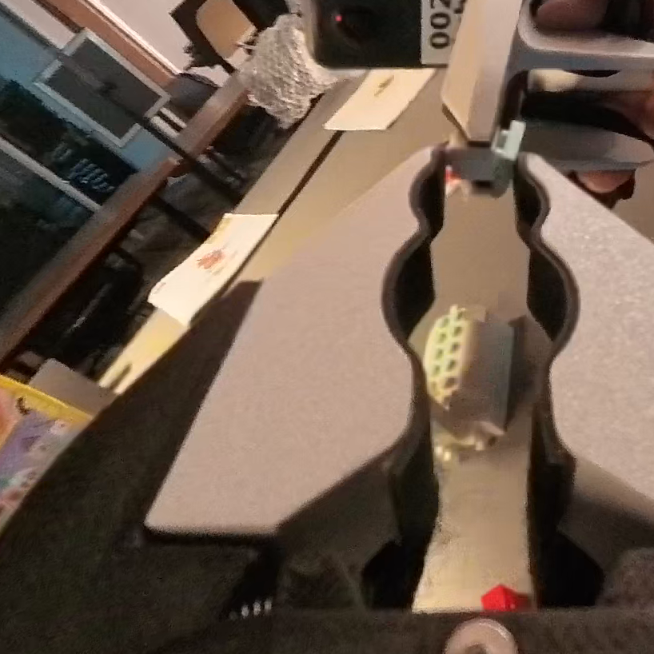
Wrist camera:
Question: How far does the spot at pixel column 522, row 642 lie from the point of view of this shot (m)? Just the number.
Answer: 0.054

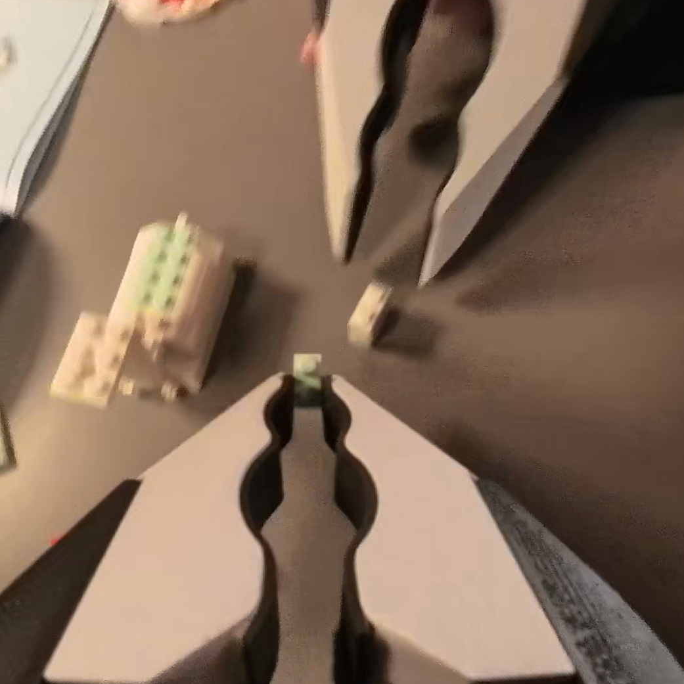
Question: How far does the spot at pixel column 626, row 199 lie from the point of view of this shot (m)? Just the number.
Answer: 0.212

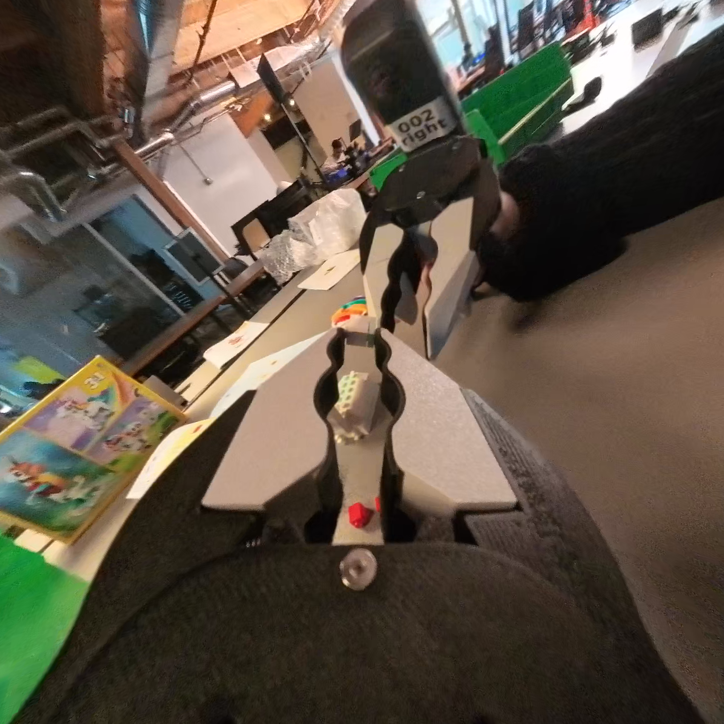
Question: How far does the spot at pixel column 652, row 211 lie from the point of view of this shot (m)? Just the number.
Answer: 0.232

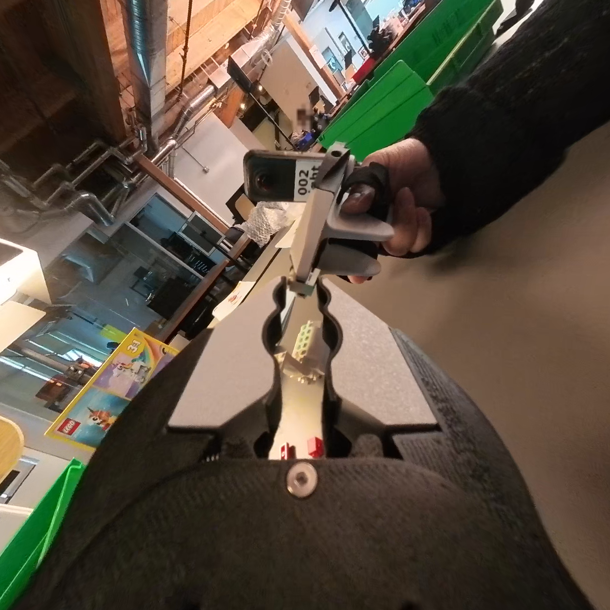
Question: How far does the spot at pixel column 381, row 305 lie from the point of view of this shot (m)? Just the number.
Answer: 0.228

